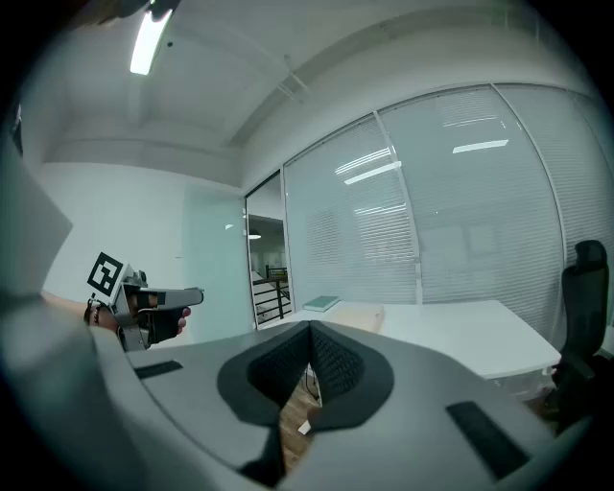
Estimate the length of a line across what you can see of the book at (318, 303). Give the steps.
Physical size ≈ 21.7 cm
Edge pixels: (305, 303), (336, 303)
Apparent size = 336 - 305 = 31 px
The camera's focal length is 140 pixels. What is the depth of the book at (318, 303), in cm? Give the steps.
Distance from the camera = focal length · physical size / apparent size = 140 · 21.7 / 31 = 98.0 cm
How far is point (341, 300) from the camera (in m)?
1.09
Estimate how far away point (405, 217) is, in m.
0.82
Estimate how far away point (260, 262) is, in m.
3.69
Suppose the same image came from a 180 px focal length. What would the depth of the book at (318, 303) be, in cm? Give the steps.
Distance from the camera = focal length · physical size / apparent size = 180 · 21.7 / 31 = 126.0 cm
